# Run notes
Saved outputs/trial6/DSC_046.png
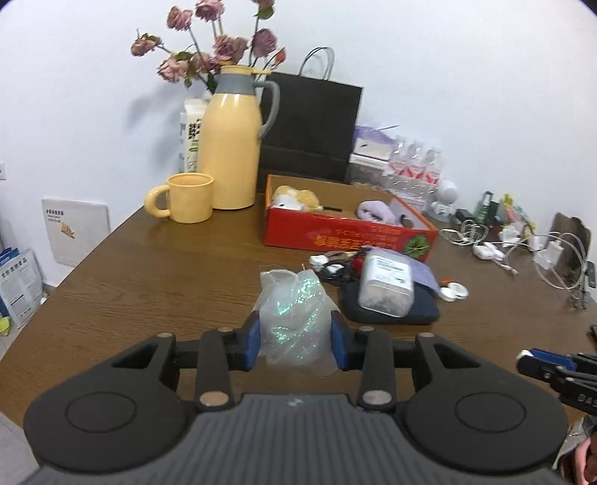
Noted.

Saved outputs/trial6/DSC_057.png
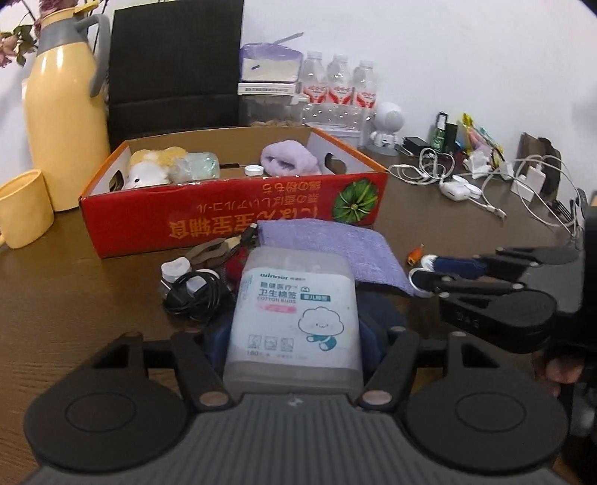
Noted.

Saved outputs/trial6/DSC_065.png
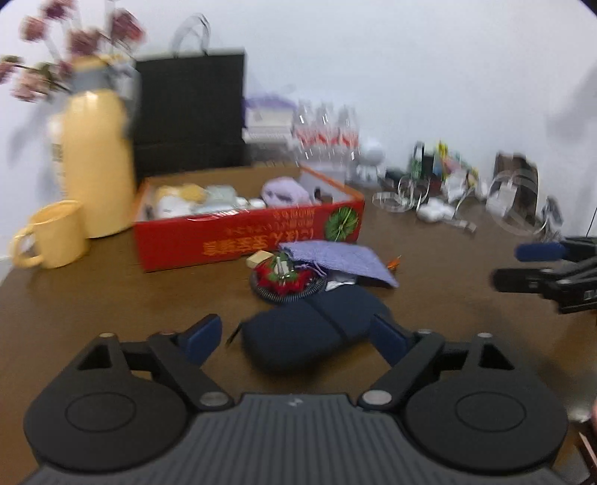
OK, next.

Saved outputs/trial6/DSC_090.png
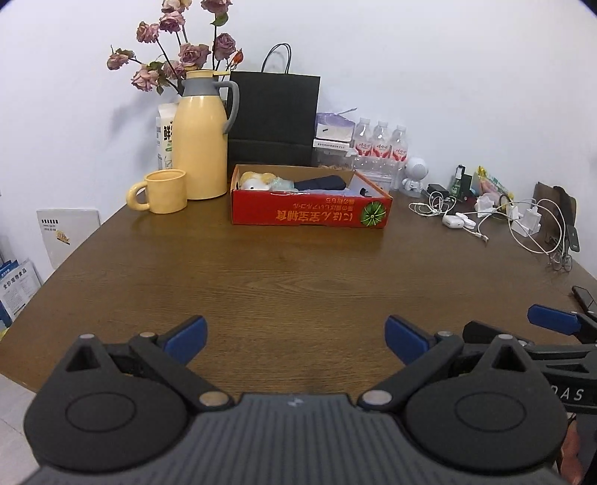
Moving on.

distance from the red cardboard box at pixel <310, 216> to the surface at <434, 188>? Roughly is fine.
~22 in
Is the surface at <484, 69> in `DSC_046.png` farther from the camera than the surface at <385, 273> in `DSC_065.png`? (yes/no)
Yes
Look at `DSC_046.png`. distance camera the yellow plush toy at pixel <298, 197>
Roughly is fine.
~23 in
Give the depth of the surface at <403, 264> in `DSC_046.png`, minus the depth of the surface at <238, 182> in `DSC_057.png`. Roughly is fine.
4 in
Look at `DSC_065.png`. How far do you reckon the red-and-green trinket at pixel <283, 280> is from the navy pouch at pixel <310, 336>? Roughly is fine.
~3 in
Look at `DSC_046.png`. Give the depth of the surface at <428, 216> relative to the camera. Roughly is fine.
~32 in
